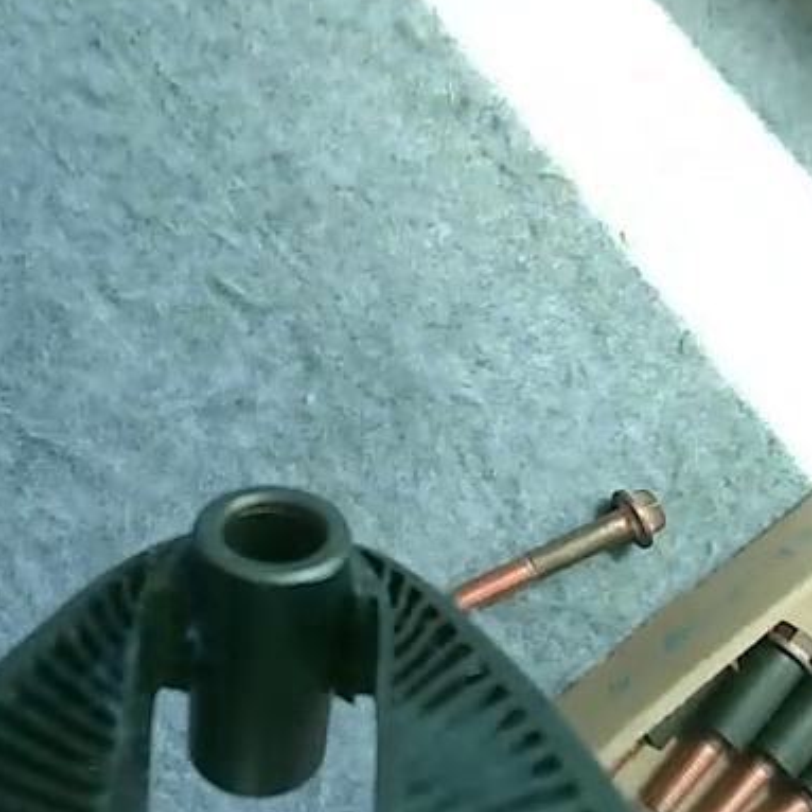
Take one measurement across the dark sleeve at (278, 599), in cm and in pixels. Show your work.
Actual size ≈ 4.0 cm
Edges: (278, 488), (278, 793)
Apparent size = 793 − 488 = 305 px
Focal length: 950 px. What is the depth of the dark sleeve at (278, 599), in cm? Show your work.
Distance from the camera = focal length × actual size / apparent size = 950 × 4.0 / 305 = 12.5 cm
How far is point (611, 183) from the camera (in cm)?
33.6
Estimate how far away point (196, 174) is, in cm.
31.7
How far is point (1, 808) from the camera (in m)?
0.08
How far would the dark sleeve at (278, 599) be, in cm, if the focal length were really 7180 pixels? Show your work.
Distance from the camera = focal length × actual size / apparent size = 7180 × 4.0 / 305 = 94.2 cm
